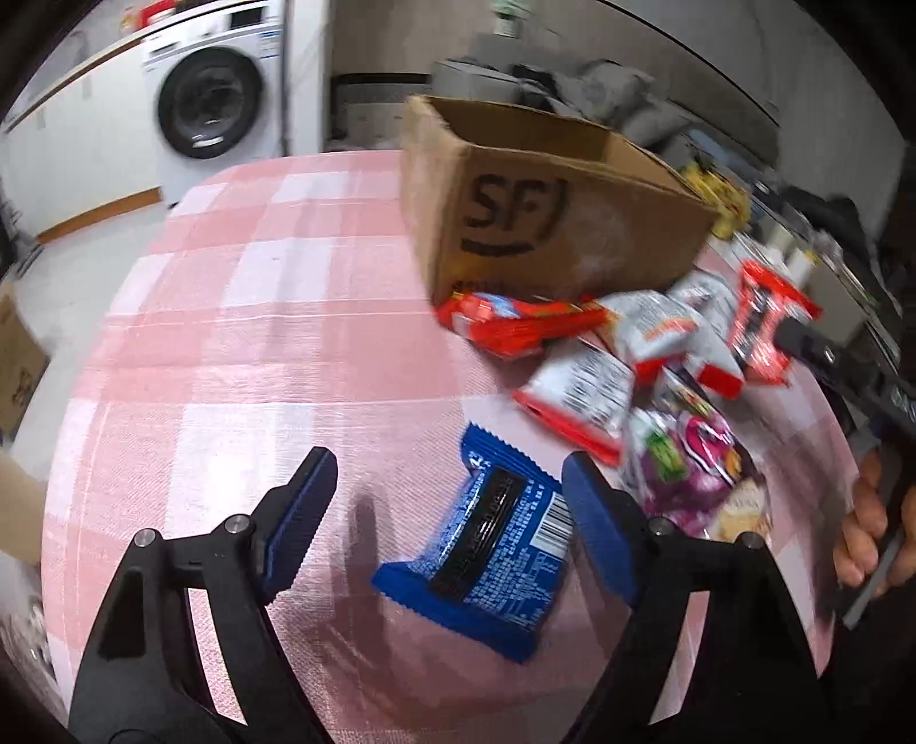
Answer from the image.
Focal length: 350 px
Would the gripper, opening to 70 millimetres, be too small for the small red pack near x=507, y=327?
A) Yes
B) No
B) No
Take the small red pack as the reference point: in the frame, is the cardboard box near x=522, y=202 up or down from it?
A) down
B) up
B) up
